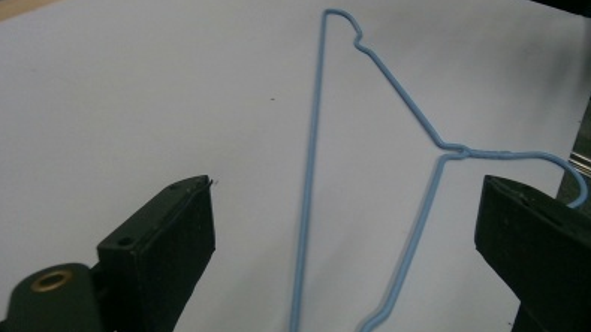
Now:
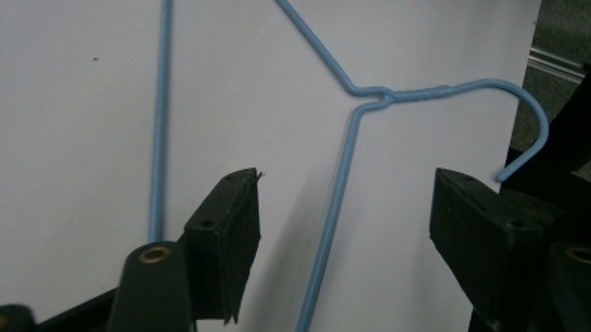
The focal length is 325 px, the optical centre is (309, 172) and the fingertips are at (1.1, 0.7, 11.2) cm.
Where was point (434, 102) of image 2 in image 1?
[499, 161]
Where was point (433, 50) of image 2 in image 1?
[500, 127]
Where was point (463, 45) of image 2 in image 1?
[522, 127]
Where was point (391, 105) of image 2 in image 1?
[467, 158]
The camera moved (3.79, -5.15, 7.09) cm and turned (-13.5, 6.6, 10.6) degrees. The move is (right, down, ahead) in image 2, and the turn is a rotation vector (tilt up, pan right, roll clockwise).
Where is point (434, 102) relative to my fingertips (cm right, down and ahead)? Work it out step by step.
Match in image 1: (499, 161)
Lens distortion: small
Without the rotation = (499, 161) rotated by (13.5, -6.6, -10.6) degrees = (447, 54)
Parallax in y = 54 - 102 = -48 px
Pixels from centre = 54 - 172 = -118 px
Depth = (focal length · move down - pixels from centre · move ahead) / parallax = (325 · (-5.15) - (-118) · 7.09) / (-48) = (-1673.75 - (-836.62)) / (-48) = -837.13 / (-48) = 17.4 cm
Right of the camera = (x - centre x) · depth / focal length = (434 - 309) · 17.4 / 325 = 6.7 cm
Down from the camera = (y - centre y) · depth / focal length = (102 - 172) · 17.4 / 325 = -3.7 cm
Offset = (right, down, depth) - fingertips = (6.7, -3.7, 17.4) - (1.1, 0.7, 11.2) = (5.6, -4.4, 6.2) cm
Is that point where the fingertips would close? no
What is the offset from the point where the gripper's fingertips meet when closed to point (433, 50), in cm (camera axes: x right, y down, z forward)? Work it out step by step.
Match in image 1: (500, 127)
Lens distortion: small
Without the rotation = (500, 127) rotated by (13.5, -6.6, -10.6) degrees = (446, 18)
Parallax in y = 18 - 50 = -32 px
Pixels from centre = 18 - 172 = -154 px
Depth = (focal length · move down - pixels from centre · move ahead) / parallax = (325 · (-5.15) - (-154) · 7.09) / (-32) = (-1673.75 - (-1091.86)) / (-32) = -581.89 / (-32) = 18.2 cm
Right of the camera = (x - centre x) · depth / focal length = (433 - 309) · 18.2 / 325 = 6.9 cm
Down from the camera = (y - centre y) · depth / focal length = (50 - 172) · 18.2 / 325 = -6.8 cm
Offset = (right, down, depth) - fingertips = (6.9, -6.8, 18.2) - (1.1, 0.7, 11.2) = (5.8, -7.5, 7.0) cm
Is that point where the fingertips would close? no
